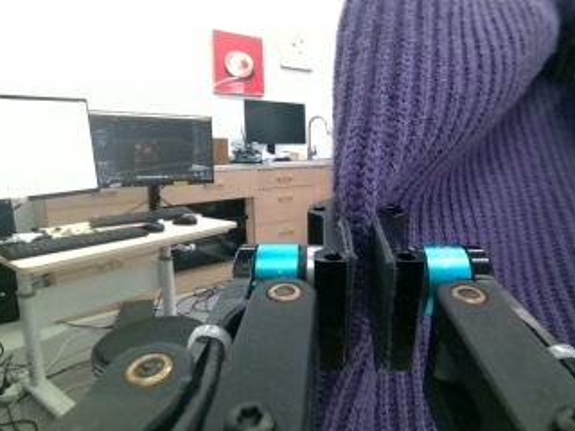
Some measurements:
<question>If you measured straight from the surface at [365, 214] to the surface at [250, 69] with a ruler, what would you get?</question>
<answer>3.65m</answer>
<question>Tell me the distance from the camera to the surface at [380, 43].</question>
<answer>0.13m</answer>
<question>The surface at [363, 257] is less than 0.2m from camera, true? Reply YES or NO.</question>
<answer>YES</answer>
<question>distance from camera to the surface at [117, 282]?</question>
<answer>1.83m</answer>
